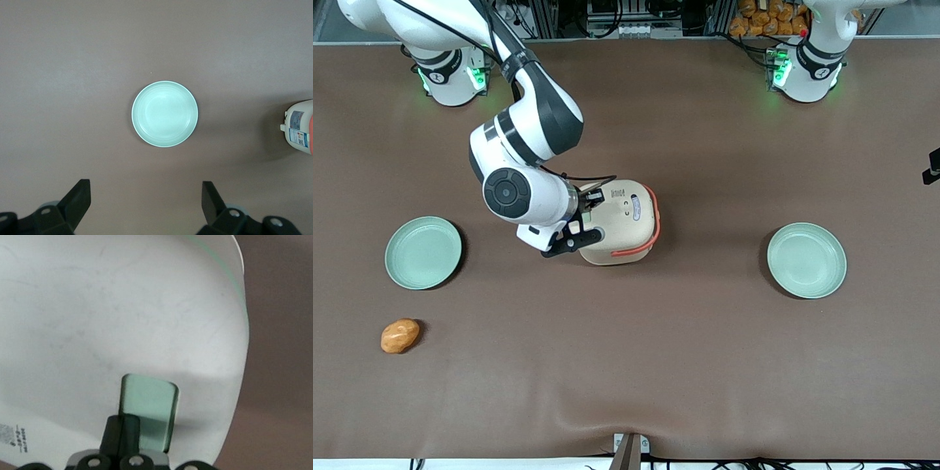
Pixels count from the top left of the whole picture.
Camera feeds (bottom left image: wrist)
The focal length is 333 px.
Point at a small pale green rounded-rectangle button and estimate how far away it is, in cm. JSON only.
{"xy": [152, 401], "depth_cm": 14.8}
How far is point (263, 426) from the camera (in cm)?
35.1
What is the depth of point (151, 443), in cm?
15.7
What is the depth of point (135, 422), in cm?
14.4
